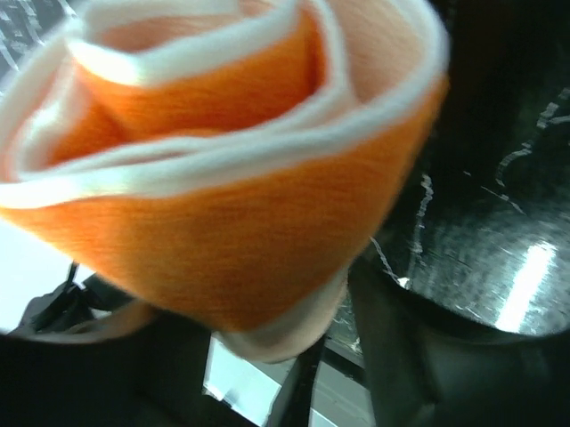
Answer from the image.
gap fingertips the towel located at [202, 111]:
4 inches
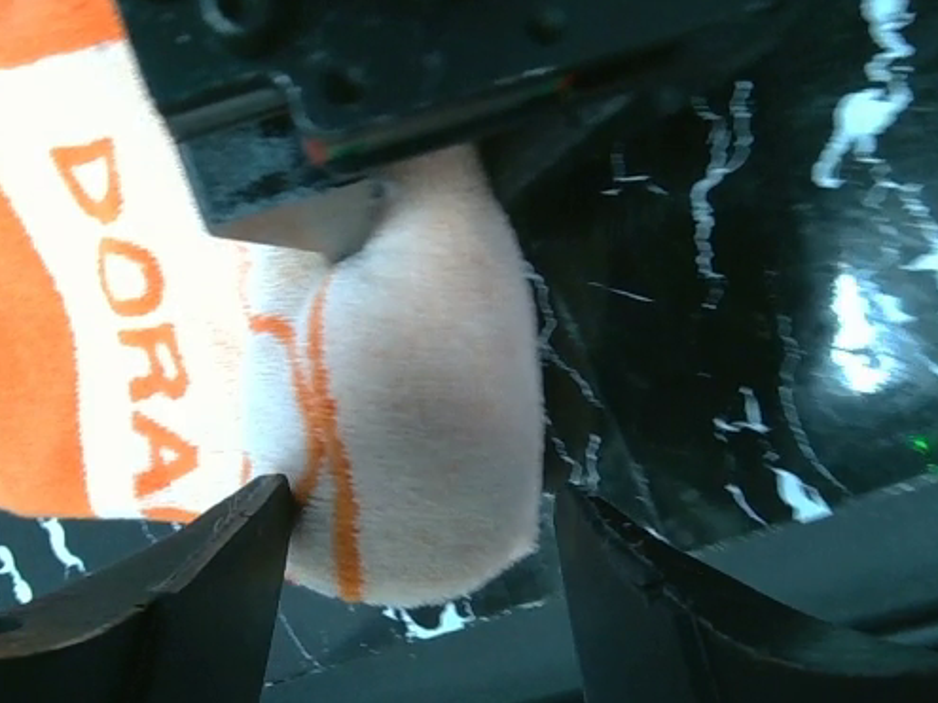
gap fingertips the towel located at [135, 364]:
4 inches
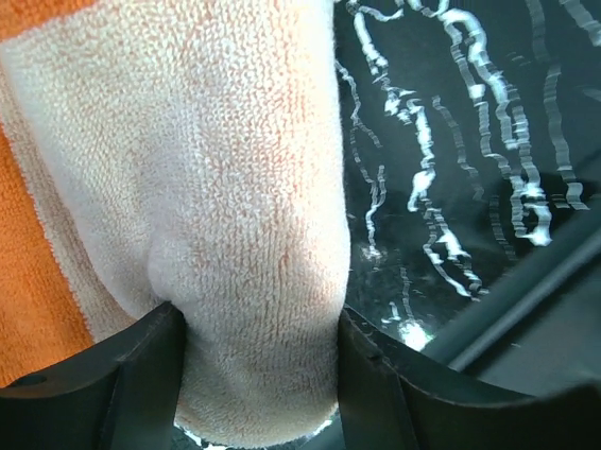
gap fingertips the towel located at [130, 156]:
3 inches
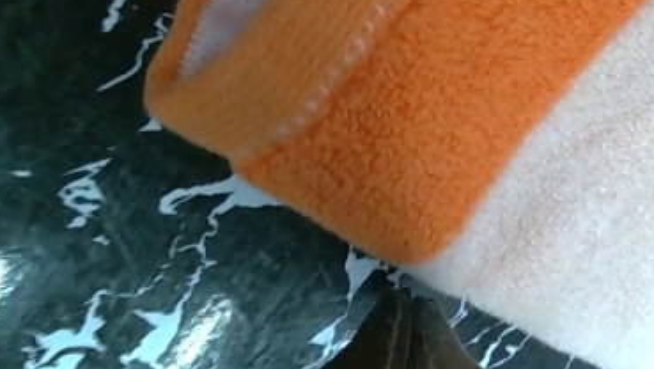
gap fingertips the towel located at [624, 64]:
3 inches
